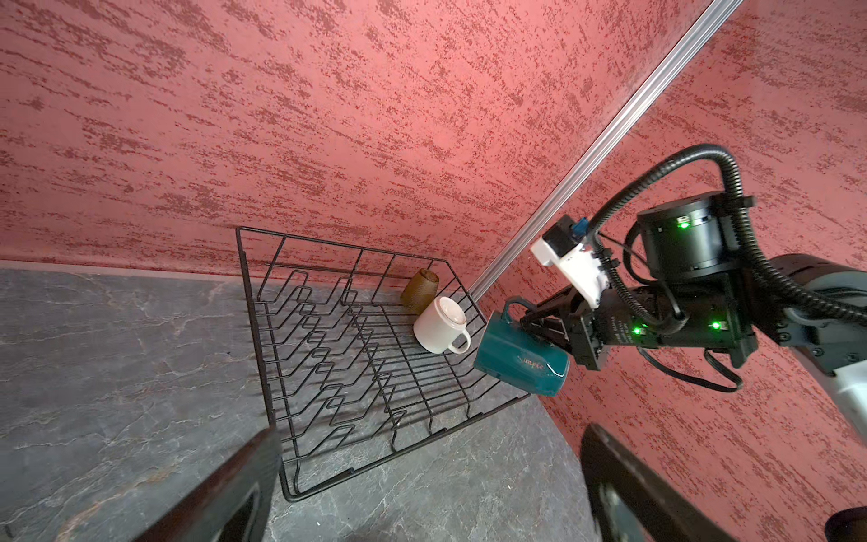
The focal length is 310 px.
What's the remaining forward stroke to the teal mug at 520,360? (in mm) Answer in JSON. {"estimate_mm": 235}
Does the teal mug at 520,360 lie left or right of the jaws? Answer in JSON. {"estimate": "right"}
